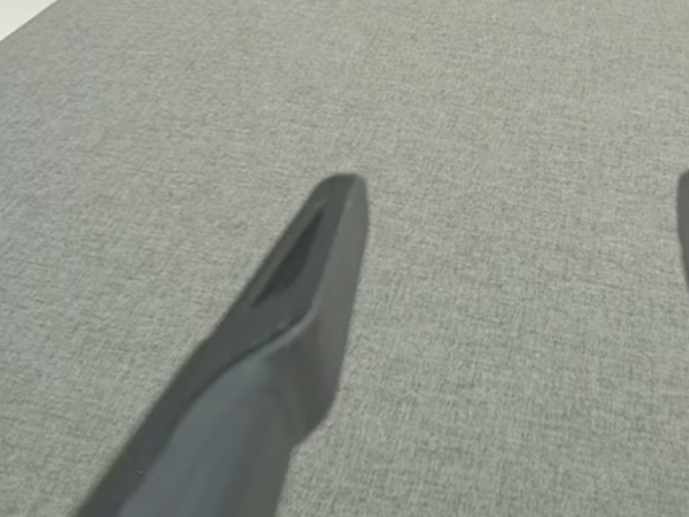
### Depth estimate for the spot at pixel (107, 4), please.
About 415 mm.

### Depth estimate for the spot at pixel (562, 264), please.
About 254 mm.

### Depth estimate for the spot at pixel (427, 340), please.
About 240 mm.

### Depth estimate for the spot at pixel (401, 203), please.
About 278 mm.

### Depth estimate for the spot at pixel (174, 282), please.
About 264 mm.

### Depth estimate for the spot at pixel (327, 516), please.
About 211 mm.

